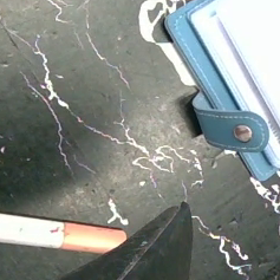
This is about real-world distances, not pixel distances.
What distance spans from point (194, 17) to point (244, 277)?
0.15m

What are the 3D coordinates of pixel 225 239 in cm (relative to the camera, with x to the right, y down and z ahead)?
(4.7, 5.6, 28.5)

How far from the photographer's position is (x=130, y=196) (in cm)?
26.8

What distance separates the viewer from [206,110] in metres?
0.25

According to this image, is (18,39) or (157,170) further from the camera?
(157,170)

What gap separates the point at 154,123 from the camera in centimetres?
26.5

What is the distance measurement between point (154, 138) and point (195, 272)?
0.08 metres

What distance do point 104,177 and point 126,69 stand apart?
54 millimetres

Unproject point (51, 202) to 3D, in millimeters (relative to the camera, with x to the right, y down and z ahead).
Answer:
(-40, 30, 259)

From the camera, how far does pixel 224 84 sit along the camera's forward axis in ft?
0.86

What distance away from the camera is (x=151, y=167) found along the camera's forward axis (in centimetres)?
26.8

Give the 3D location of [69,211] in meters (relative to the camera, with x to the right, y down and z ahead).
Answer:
(-0.033, 0.035, 0.261)

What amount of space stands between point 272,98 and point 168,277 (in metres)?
0.17

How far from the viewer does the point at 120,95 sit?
0.26 meters

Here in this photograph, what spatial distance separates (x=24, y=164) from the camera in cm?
25.3

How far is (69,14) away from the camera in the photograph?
0.818 ft

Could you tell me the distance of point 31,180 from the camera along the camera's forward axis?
0.837 feet

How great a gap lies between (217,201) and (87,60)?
0.328ft
